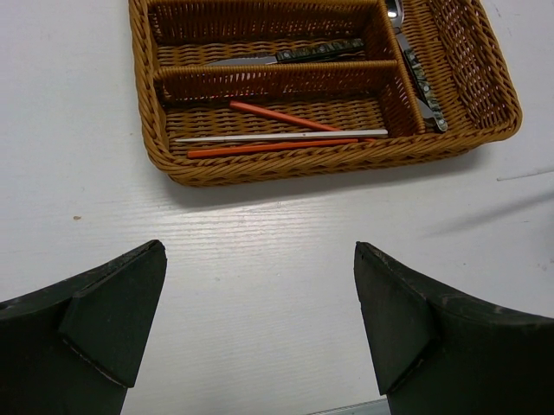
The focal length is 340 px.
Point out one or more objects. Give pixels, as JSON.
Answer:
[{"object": "knife", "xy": [286, 58]}]

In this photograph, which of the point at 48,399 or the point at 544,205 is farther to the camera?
the point at 544,205

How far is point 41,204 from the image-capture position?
32.3 centimetres

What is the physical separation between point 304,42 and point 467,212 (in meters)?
0.282

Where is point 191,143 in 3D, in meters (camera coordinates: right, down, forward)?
(-0.082, -0.070, 0.356)

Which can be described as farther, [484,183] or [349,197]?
[484,183]

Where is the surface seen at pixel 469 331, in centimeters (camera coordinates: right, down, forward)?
(3.7, 2.2, 6.2)

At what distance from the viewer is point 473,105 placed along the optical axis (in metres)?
0.407

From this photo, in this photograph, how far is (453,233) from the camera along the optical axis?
15.08 inches

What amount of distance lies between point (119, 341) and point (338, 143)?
0.320m

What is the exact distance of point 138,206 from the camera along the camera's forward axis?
337mm

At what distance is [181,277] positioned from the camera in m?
0.325

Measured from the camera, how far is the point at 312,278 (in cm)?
34.4

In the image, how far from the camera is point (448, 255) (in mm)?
375

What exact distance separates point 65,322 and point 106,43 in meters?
0.393

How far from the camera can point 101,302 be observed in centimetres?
9.4

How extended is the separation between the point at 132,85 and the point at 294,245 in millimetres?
248

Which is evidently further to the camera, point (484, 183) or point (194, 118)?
point (484, 183)
